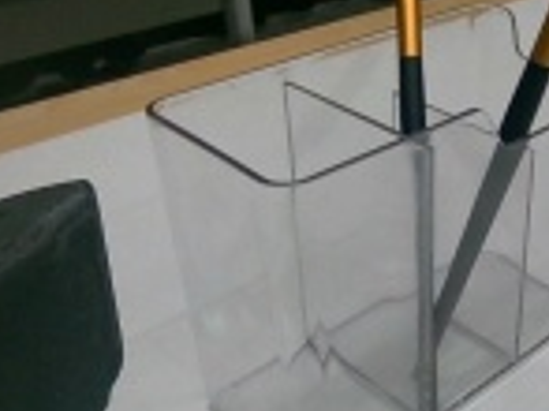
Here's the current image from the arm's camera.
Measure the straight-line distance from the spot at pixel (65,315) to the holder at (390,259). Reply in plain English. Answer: Just about 13.2 cm.
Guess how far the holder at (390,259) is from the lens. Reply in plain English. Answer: Maybe 20.0 cm.
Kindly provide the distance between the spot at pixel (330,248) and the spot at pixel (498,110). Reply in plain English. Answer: They're about 12.0 cm apart.
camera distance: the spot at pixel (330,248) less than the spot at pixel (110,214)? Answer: yes
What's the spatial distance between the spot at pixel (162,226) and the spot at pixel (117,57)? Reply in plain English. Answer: roughly 211.3 cm
